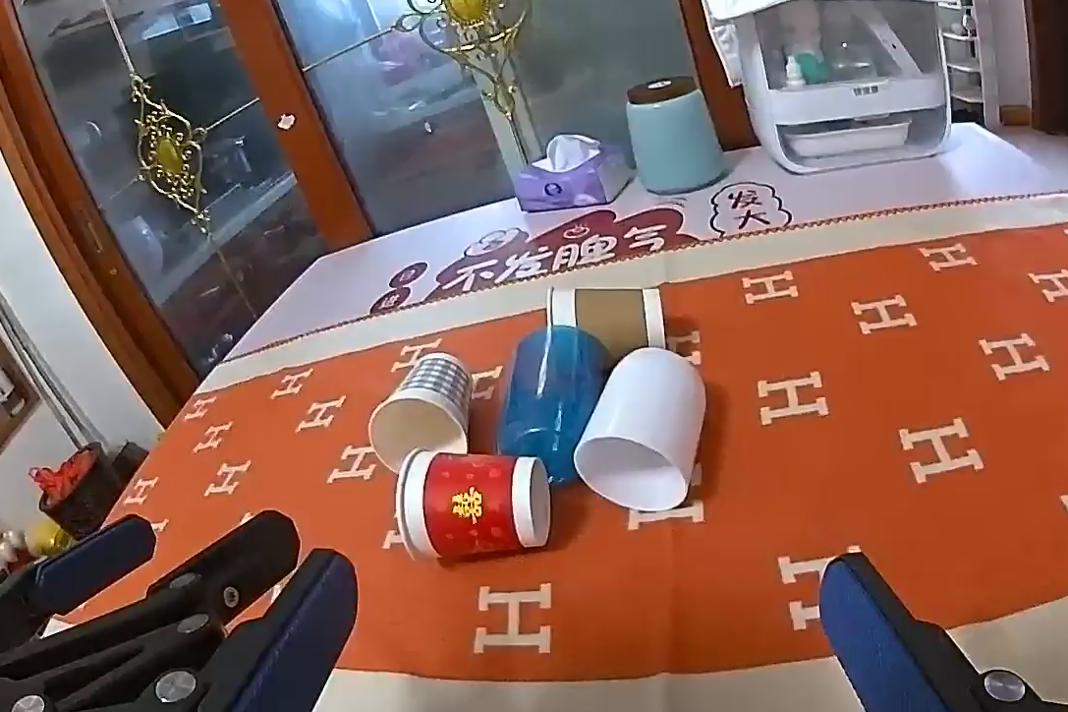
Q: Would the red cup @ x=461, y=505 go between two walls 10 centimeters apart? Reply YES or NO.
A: YES
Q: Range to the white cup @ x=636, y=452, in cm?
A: The camera is 33.9 centimeters from the white cup @ x=636, y=452.
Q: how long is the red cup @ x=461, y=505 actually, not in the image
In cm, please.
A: Best guess, 9.0 centimeters.
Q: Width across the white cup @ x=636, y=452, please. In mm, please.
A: I'd put it at 64 millimeters.
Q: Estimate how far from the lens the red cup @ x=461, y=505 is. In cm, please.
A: 33.6 centimeters, roughly.
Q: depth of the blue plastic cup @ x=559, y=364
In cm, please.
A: 41.0 centimeters from the camera.
